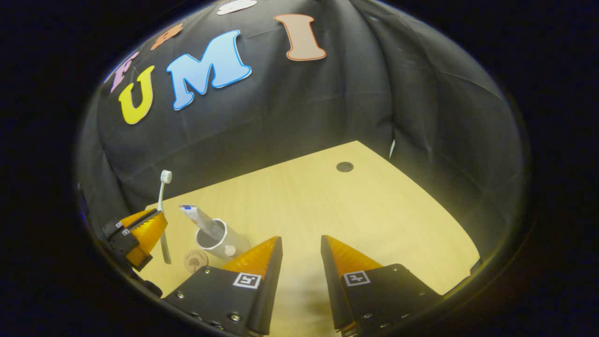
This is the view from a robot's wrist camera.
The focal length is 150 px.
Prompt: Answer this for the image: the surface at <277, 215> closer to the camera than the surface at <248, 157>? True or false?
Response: true

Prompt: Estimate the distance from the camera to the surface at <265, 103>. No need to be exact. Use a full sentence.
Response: The z-distance from the camera to the surface at <265, 103> is 18 in.

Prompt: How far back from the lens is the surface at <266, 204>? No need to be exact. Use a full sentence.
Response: The z-distance from the camera to the surface at <266, 204> is 16 in.

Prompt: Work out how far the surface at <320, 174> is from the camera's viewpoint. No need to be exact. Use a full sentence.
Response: The estimated depth of the surface at <320, 174> from the camera is 18 in.

